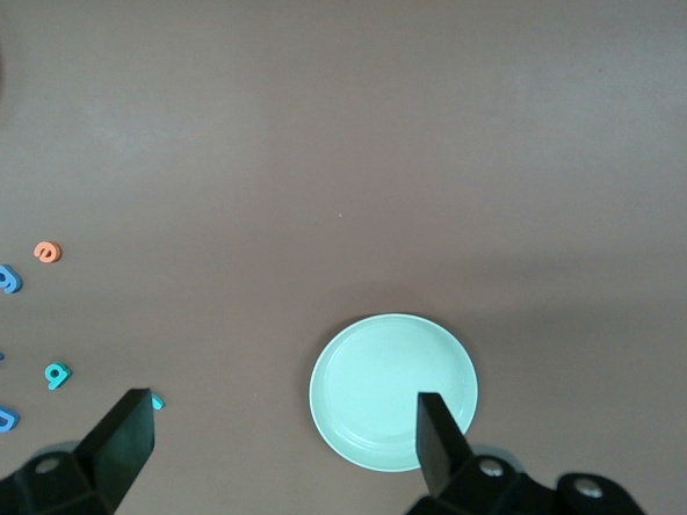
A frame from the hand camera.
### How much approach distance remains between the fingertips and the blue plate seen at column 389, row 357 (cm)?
Approximately 36.7 cm.

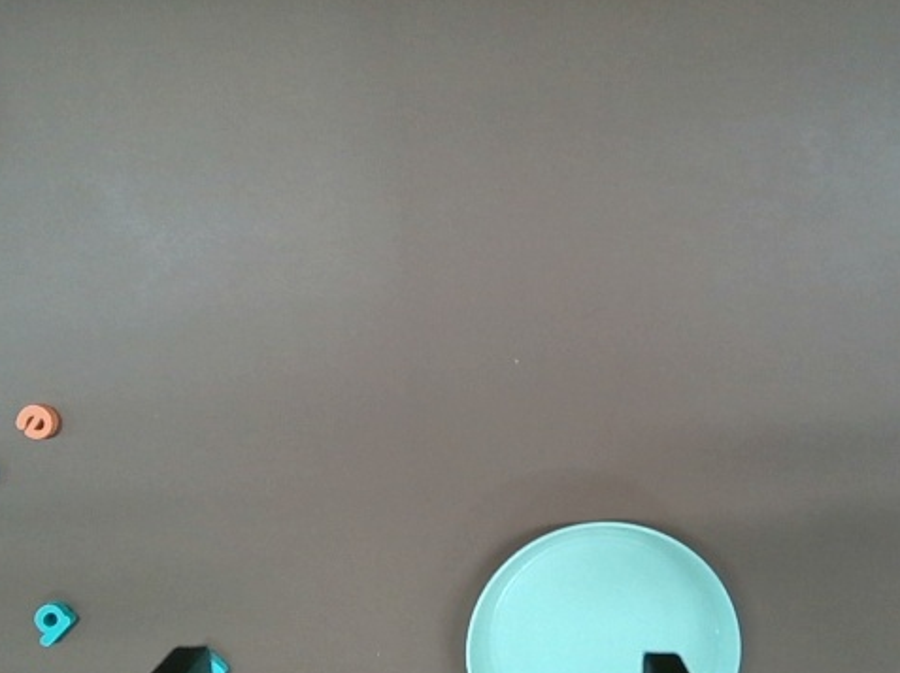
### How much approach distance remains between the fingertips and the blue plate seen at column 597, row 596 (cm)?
Approximately 36.6 cm.

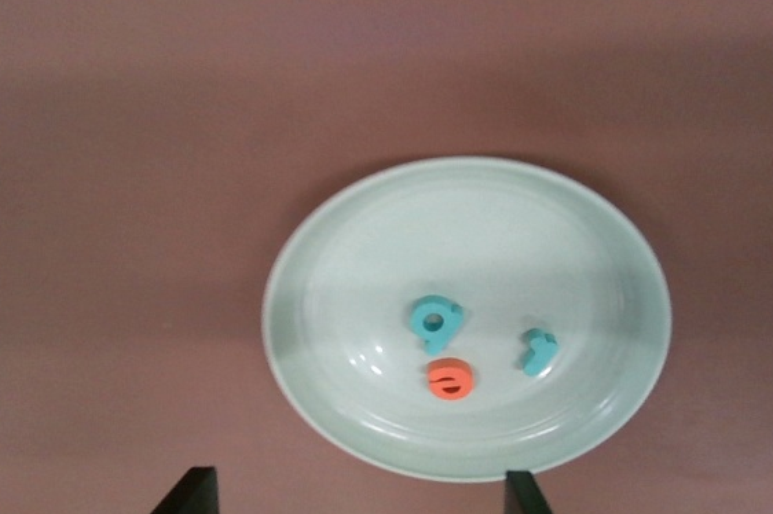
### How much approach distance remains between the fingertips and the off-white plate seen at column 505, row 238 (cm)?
Approximately 9.9 cm.

